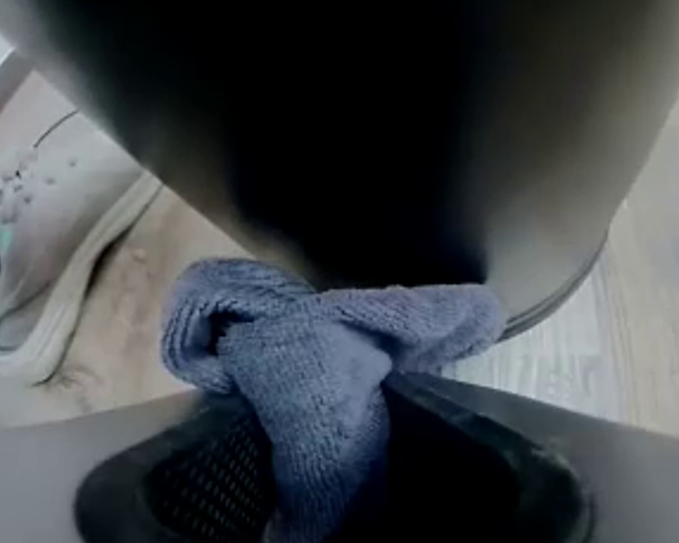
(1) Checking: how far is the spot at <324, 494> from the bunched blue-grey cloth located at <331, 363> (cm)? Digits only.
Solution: 3.7
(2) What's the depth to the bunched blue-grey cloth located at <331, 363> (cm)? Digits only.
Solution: 8.6
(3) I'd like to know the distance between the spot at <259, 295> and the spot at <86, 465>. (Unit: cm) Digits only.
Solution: 5.3
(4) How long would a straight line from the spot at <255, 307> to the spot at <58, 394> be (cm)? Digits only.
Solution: 29.9
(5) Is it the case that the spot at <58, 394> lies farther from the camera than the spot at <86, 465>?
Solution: yep
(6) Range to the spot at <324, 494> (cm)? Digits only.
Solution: 9.0
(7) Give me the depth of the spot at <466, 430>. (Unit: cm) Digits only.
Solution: 7.5
